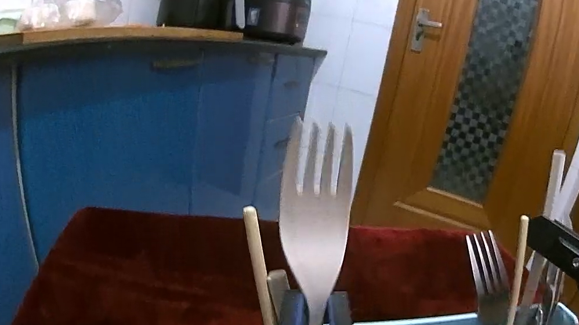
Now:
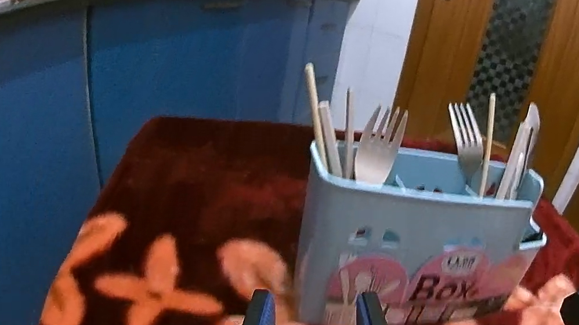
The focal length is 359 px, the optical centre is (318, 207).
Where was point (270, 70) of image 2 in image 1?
[229, 135]
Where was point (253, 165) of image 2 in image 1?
[194, 288]
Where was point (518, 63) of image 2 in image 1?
[492, 116]
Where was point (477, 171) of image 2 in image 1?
[501, 323]
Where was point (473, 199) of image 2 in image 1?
out of view
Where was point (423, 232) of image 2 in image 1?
out of view
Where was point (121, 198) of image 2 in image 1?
out of view
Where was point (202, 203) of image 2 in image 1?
out of view
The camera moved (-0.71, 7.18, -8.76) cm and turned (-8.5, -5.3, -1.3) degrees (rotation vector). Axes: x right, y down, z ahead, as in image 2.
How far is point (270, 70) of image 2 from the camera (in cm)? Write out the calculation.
Match in image 1: (229, 135)
Lens distortion: too large to triangulate
Depth by eye ≈ 106.7 cm
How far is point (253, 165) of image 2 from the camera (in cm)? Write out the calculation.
Match in image 1: (194, 288)
Lens distortion: too large to triangulate
Depth by eye ≈ 40.0 cm
